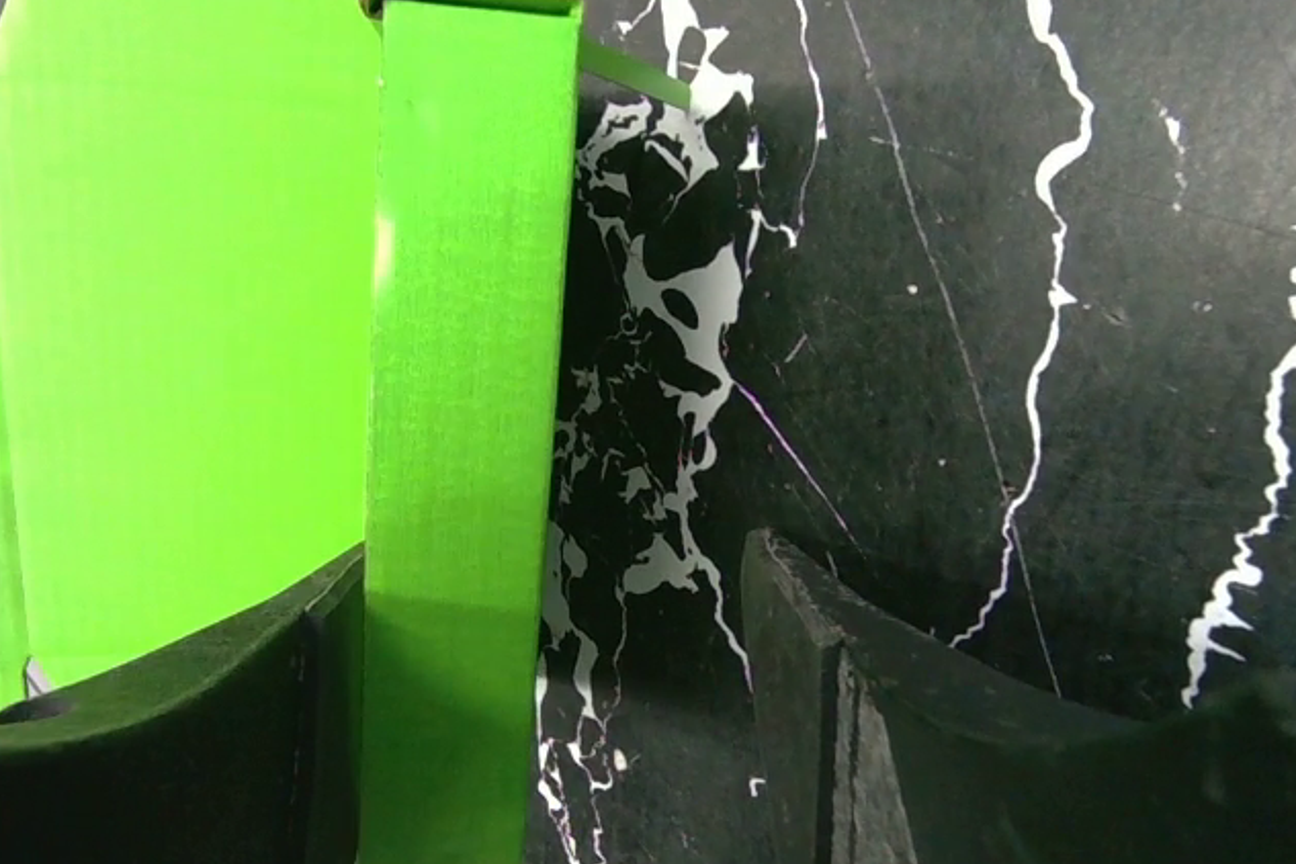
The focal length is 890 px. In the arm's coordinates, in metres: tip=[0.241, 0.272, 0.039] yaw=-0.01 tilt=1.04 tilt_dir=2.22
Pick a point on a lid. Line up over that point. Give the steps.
Lid: at (158, 318)
Where the gripper would land: (674, 530)
Gap right in the image ≈ -0.056 m
Gap up in the image ≈ 0.039 m
Image right, in the arm's axes = (cos(yaw), sin(yaw)) = (cos(-0.01), sin(-0.01)) = (1.000, -0.010)
Image up, in the arm's axes = (-sin(yaw), cos(yaw)) = (0.010, 1.000)
Move = gap right × image right + gap up × image up = -0.056 × (1.000, -0.010) + 0.039 × (0.010, 1.000) = (-0.056, 0.040) m
Target = tip + move = (0.241, 0.272) + (-0.056, 0.040) = (0.185, 0.312) m
Length of the move = √((-0.056)² + 0.040²) = 0.069 m
Lined up to begin with (within 0.02 m)? 0.069 ≥ 0.02, so no
